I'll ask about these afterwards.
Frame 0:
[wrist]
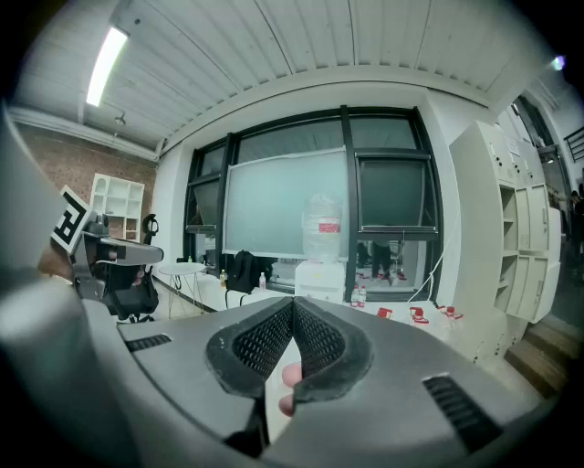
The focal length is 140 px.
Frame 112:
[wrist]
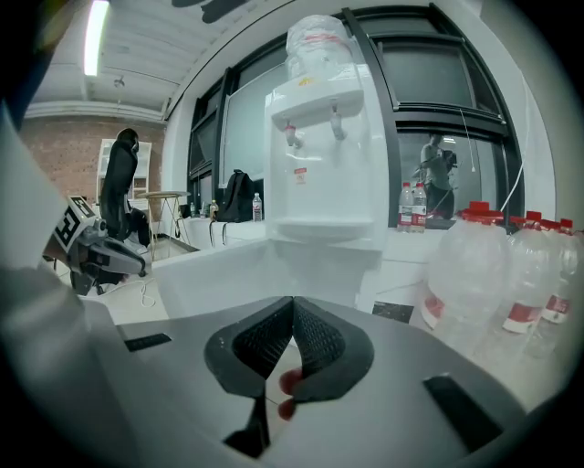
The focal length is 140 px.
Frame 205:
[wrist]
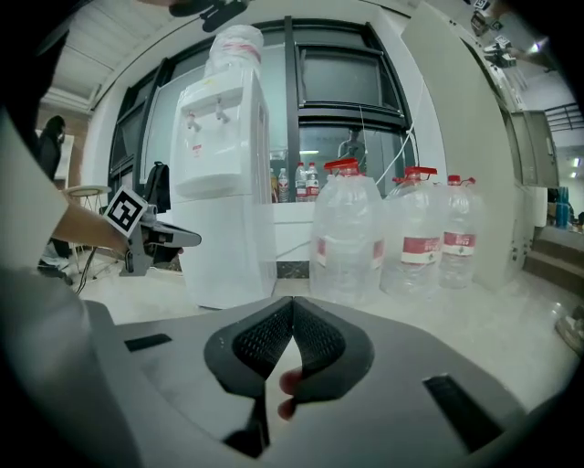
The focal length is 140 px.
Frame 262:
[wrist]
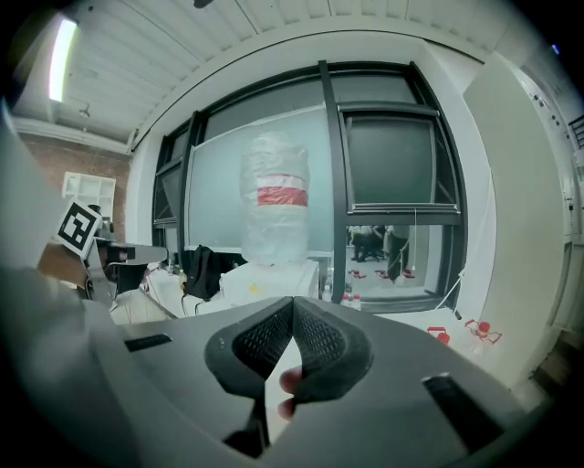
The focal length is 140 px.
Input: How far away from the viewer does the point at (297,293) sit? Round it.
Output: 1 foot
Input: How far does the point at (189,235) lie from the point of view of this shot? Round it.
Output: 5 feet
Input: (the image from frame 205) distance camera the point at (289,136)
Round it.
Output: 3 feet
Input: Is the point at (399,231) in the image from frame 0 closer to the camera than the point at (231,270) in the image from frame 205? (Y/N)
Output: N
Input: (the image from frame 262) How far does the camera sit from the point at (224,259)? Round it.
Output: 4 feet
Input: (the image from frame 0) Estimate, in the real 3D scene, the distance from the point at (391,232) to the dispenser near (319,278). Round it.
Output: 3 feet
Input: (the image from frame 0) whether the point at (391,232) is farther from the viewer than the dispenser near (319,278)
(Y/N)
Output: Y
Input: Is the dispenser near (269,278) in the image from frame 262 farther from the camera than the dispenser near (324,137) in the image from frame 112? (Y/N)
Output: Y
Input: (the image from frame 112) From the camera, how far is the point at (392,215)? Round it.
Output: 2 feet
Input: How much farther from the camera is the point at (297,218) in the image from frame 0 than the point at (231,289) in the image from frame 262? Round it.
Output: 4 feet
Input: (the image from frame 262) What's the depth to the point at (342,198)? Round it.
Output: 3 feet
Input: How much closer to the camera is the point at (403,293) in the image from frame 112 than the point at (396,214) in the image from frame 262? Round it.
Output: 1 foot
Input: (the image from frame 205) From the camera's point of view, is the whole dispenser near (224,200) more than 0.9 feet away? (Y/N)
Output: Y
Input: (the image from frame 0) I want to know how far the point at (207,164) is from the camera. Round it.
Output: 7 feet
